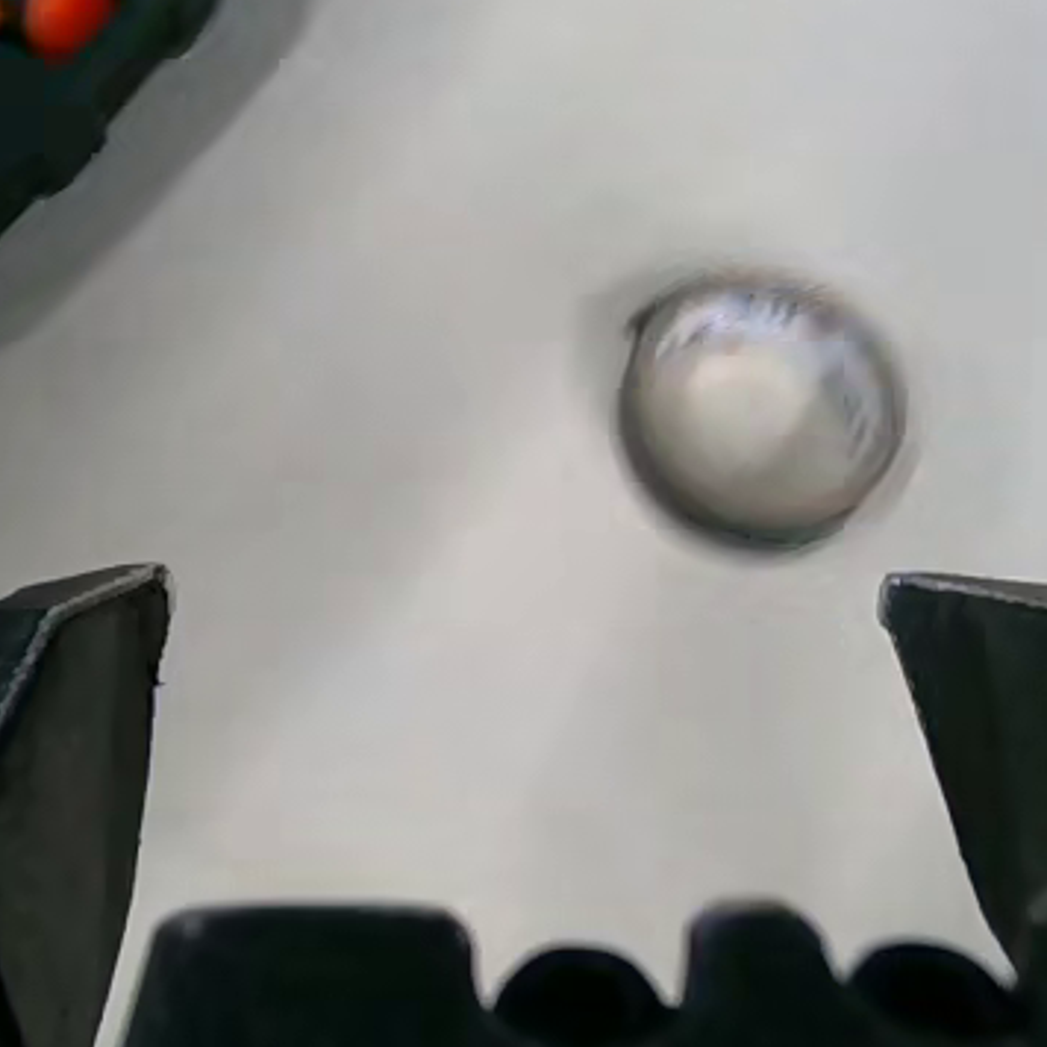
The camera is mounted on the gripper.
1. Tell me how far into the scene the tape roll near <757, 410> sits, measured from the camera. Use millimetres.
That's 216 mm.
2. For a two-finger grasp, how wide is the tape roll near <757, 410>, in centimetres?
5.1 cm wide.
